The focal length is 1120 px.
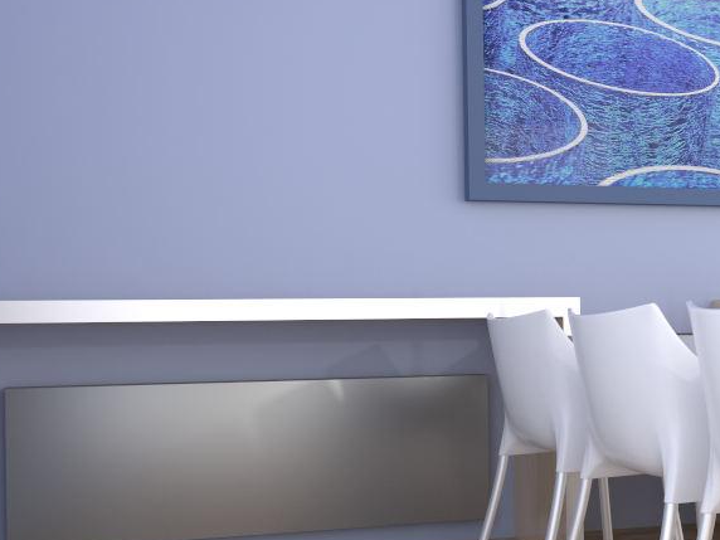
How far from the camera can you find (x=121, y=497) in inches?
139

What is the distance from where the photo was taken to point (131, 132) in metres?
3.68

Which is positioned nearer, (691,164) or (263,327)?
(263,327)

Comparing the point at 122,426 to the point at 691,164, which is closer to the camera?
the point at 122,426

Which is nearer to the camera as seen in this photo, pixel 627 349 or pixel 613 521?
pixel 627 349

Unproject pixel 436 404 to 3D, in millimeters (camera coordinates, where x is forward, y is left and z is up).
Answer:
(3789, -260, -460)

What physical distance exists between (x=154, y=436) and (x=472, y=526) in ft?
3.79

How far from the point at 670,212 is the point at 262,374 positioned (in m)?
1.64

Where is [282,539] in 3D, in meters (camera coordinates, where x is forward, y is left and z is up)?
(3.72, 0.26, -0.90)

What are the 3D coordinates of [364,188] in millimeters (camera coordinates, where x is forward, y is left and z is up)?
(3857, -17, 279)

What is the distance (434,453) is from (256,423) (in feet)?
2.03

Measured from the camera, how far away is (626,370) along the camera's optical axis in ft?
7.91

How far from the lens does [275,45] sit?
3.81 metres

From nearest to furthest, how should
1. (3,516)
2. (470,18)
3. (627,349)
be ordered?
(627,349) < (3,516) < (470,18)

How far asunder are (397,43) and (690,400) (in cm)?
199

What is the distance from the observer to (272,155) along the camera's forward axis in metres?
3.79

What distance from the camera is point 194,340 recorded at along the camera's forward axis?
145 inches

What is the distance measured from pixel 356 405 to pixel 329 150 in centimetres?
87

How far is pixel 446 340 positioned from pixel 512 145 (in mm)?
725

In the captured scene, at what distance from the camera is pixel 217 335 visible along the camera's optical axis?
146 inches

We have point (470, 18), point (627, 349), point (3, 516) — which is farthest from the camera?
point (470, 18)

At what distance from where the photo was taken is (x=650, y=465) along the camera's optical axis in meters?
2.43

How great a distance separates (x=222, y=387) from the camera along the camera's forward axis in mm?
3624
